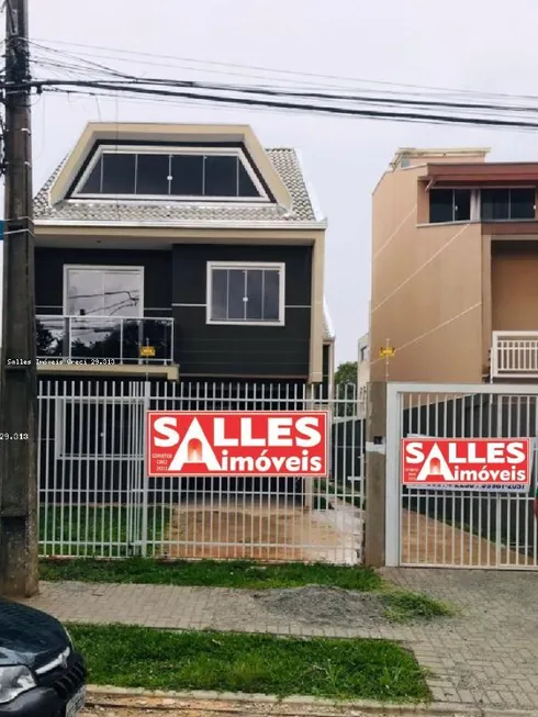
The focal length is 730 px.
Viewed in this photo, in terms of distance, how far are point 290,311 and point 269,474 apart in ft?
30.3

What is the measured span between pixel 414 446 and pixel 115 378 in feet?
33.4

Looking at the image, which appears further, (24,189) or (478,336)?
(478,336)

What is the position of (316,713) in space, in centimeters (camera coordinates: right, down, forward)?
(33, 244, 506)

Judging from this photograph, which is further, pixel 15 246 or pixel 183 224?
pixel 183 224

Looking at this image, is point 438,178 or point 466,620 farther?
point 438,178

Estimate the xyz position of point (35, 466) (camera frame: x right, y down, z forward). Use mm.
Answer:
(-2415, 1114, 7602)

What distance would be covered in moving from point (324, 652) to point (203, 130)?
15.1 m

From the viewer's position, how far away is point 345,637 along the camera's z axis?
6.42m

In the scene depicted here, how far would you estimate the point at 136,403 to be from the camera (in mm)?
9359

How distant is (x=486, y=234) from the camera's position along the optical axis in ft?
65.8

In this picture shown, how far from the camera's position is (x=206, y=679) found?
17.6 feet

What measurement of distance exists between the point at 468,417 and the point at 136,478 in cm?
485

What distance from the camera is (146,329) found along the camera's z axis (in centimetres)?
1761

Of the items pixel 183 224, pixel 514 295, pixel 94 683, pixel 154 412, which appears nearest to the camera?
pixel 94 683

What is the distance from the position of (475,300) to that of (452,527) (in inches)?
461

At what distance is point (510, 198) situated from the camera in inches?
880

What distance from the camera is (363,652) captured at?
597 cm

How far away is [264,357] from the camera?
59.0 feet

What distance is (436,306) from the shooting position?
73.4 feet

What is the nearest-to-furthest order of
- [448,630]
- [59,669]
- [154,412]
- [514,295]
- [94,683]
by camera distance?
[59,669]
[94,683]
[448,630]
[154,412]
[514,295]

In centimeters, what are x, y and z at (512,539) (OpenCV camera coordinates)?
(367, 273, 1107)

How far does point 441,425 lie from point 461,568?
2318 millimetres
